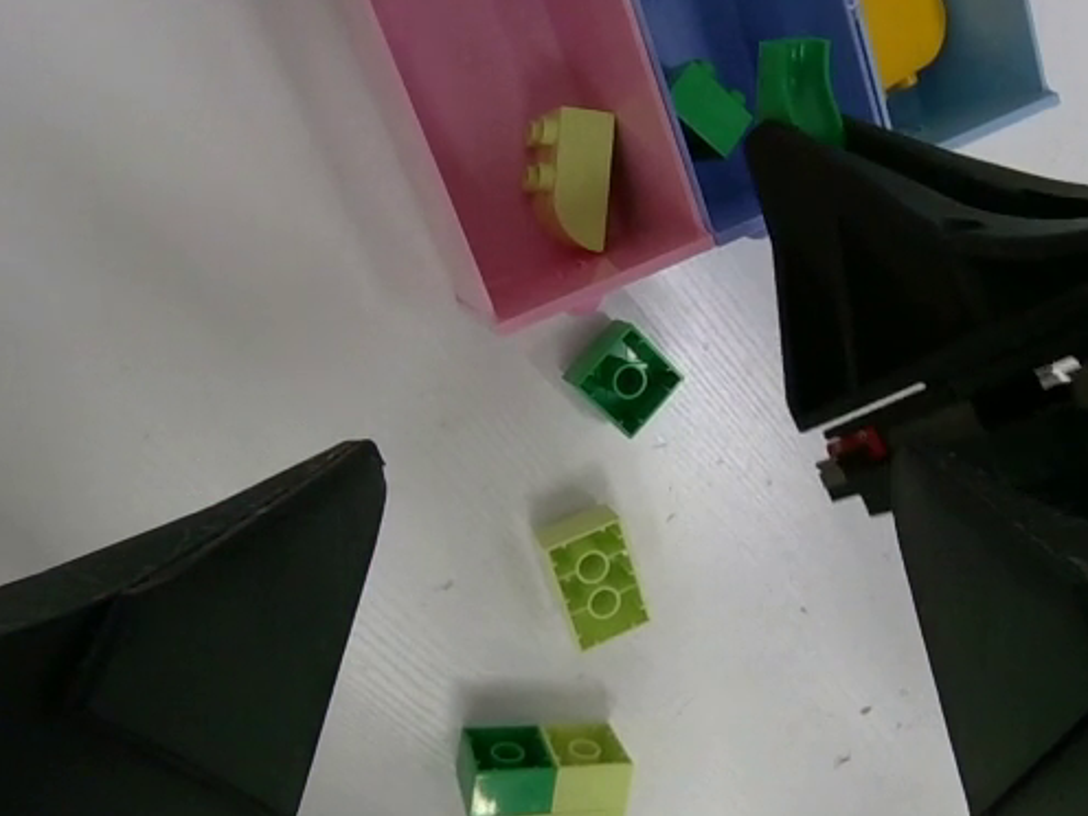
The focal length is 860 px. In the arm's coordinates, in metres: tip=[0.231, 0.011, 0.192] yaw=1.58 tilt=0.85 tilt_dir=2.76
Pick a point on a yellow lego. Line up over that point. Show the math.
Yellow lego: pixel (573, 137)
Spot straight below the gripper: (456, 356)
Offset right in the image ~ 0.036 m
Offset up in the image ~ 0.077 m
Image right, in the arm's axes = (cos(yaw), sin(yaw)) = (cos(1.58), sin(1.58)) = (-0.009, 1.000)
Image up, in the arm's axes = (-sin(yaw), cos(yaw)) = (-1.000, -0.009)
Move = offset right * image right + offset up * image up = 0.036 * (-0.009, 1.000) + 0.077 * (-1.000, -0.009) = (-0.077, 0.035) m
Target = tip + move = (0.231, 0.011) + (-0.077, 0.035) = (0.154, 0.046) m
Length of the move = sqrt((-0.077)**2 + 0.035**2) = 0.085 m
Lined up already (within 0.02 m)? 0.085 >= 0.02, so no
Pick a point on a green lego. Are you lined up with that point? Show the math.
Green lego: pixel (621, 371)
Spot straight below the gripper: (456, 356)
Offset right in the image ~ 0.060 m
Offset up in the image ~ -0.008 m
Image right, in the arm's axes = (cos(yaw), sin(yaw)) = (cos(1.58), sin(1.58)) = (-0.009, 1.000)
Image up, in the arm's axes = (-sin(yaw), cos(yaw)) = (-1.000, -0.009)
Move = offset right * image right + offset up * image up = 0.060 * (-0.009, 1.000) + (-0.008) * (-1.000, -0.009) = (0.007, 0.060) m
Target = tip + move = (0.231, 0.011) + (0.007, 0.060) = (0.238, 0.071) m
Length of the move = sqrt(0.007**2 + 0.060**2) = 0.060 m
Lined up (within 0.02 m)? 0.060 >= 0.02, so no
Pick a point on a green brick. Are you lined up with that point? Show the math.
Green brick: pixel (510, 771)
Spot straight below the gripper: (456, 356)
Offset right in the image ~ 0.010 m
Offset up in the image ~ -0.155 m
Image right, in the arm's axes = (cos(yaw), sin(yaw)) = (cos(1.58), sin(1.58)) = (-0.009, 1.000)
Image up, in the arm's axes = (-sin(yaw), cos(yaw)) = (-1.000, -0.009)
Move = offset right * image right + offset up * image up = 0.010 * (-0.009, 1.000) + (-0.155) * (-1.000, -0.009) = (0.155, 0.011) m
Target = tip + move = (0.231, 0.011) + (0.155, 0.011) = (0.386, 0.022) m
Length of the move = sqrt(0.155**2 + 0.011**2) = 0.155 m
Lined up (within 0.02 m)? 0.155 >= 0.02, so no
